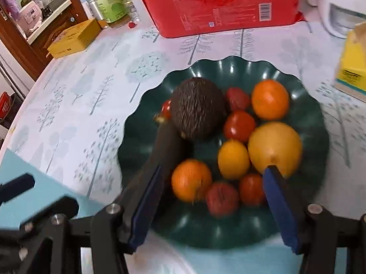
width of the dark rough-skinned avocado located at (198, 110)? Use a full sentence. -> The width across the dark rough-skinned avocado located at (198, 110) works out to 64 millimetres.
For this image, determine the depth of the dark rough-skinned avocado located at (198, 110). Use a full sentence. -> The estimated depth of the dark rough-skinned avocado located at (198, 110) from the camera is 205 millimetres.
